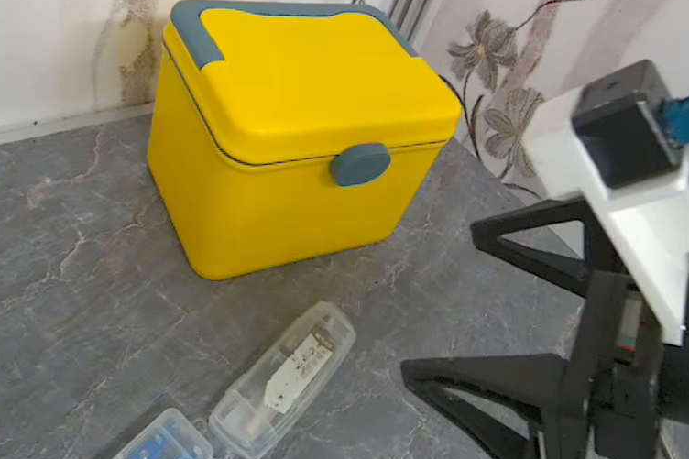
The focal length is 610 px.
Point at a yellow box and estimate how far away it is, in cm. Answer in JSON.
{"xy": [301, 114], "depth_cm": 40.4}
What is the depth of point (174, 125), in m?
0.464
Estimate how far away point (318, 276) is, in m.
0.515
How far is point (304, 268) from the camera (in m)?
0.516
